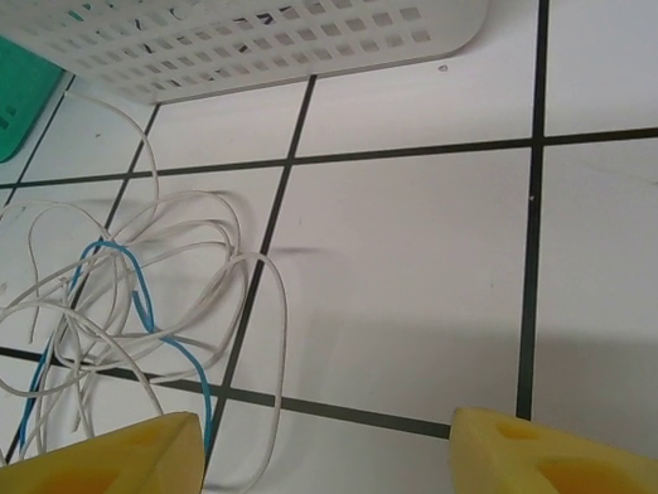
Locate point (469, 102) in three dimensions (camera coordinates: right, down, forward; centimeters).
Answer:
(5.4, -5.6, 19.3)

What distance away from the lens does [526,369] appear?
142 mm

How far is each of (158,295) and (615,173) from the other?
0.586 feet

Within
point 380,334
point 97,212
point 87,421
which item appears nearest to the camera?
point 380,334

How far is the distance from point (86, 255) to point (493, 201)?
0.191 metres

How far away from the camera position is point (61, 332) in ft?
0.744

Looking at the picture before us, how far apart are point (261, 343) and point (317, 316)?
0.076 feet

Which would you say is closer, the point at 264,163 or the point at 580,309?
the point at 580,309

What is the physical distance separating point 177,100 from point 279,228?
0.119m

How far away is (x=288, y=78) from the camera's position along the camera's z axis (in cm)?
23.3

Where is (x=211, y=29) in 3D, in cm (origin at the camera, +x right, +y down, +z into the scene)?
(-4.7, -8.7, 19.8)

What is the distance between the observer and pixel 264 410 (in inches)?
6.64

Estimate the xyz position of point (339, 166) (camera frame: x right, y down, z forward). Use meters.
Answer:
(0.004, -0.033, 0.205)

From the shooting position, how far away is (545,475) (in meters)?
0.069

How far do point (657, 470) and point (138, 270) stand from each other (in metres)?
0.184

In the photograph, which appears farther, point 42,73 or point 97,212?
point 42,73

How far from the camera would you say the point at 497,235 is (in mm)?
164

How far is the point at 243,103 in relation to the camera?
0.250 metres

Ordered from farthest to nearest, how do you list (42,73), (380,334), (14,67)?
1. (42,73)
2. (14,67)
3. (380,334)

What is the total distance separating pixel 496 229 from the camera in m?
0.165

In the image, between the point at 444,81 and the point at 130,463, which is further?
the point at 444,81

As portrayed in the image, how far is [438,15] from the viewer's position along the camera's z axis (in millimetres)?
178

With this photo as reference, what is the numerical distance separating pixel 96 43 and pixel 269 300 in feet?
0.452
